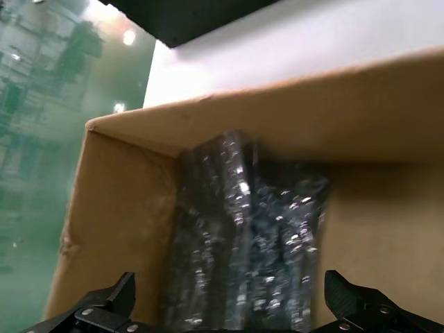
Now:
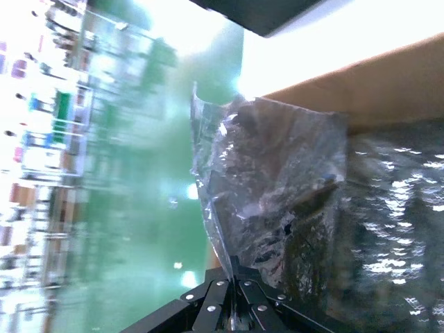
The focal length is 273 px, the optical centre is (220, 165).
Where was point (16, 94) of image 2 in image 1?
out of view
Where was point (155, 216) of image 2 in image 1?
[56, 218]
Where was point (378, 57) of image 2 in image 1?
[227, 94]
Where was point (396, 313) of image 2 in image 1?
out of view
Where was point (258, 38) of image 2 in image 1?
[167, 47]
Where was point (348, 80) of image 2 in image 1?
[206, 112]
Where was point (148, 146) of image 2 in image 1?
[57, 139]
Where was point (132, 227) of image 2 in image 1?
[26, 229]
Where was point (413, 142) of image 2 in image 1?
[280, 181]
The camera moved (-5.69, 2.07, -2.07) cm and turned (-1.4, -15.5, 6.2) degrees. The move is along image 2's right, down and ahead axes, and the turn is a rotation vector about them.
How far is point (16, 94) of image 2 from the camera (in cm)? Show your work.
In image 1: out of view, so can't triangulate
Depth by eye ≈ 475.0 cm
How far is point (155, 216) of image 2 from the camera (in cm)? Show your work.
In image 1: (56, 218)
Lens distortion: small
Corrected for the turn = (56, 218) rotated by (1.4, 15.5, -6.2) degrees = (150, 217)
Shift in x = 150 − 155 = -5 px, too small to triangulate
Depth by eye ≈ 254.2 cm
